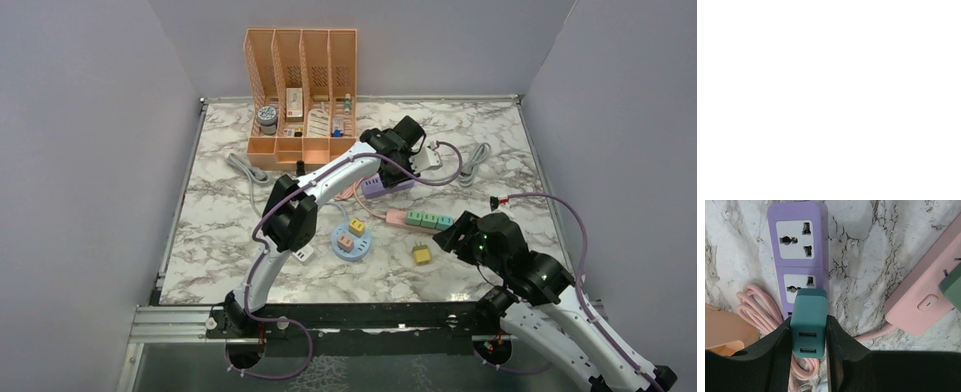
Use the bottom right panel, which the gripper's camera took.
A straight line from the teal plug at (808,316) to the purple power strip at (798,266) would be 2.5 inches long.
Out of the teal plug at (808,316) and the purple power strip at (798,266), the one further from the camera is the purple power strip.
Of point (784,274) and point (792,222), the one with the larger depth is point (784,274).
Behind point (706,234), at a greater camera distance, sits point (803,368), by 3.3 inches.
